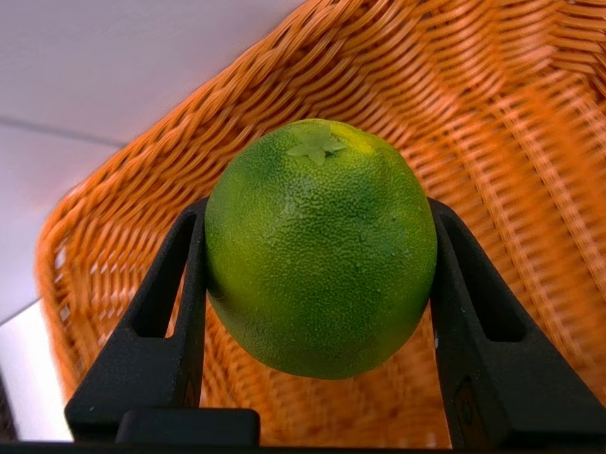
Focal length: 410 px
What's the depth to the orange weave at 532,158 in millimetres? Reply in plain English. Roughly 178 mm from the viewpoint.
Please compare point 502,288 and point 62,57 and say which is nearer to the camera. Reply in plain English. Point 502,288 sits closer.
What's the distance from my viewpoint to point 531,381 in millimetres? Reply in plain English. It's 76 mm away.
By how much does the camera's distance to point 343,109 exceed its distance to point 167,36 in millimetres? Reply in plain English. About 42 mm further away.
What's the camera depth reading for point 530,436 in millimetres? Reply in plain English. About 68 mm from the camera.
Guess how far point 132,380 is from the lens. (in millimetres) Reply in plain English. Maybe 72 mm.
Distance of point 531,381 relative to the orange weave at 532,158 in millimetres? Reply in plain English. Around 129 mm.
